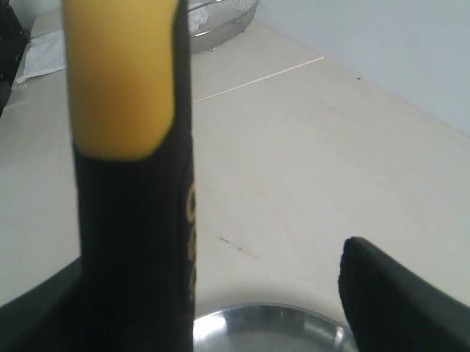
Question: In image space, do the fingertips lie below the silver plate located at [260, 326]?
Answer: no

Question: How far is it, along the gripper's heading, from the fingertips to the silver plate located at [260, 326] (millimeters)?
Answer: about 166 millimeters

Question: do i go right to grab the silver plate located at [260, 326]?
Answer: yes

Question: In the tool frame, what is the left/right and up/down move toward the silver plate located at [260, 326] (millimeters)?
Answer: right: 27 millimeters, down: 194 millimeters

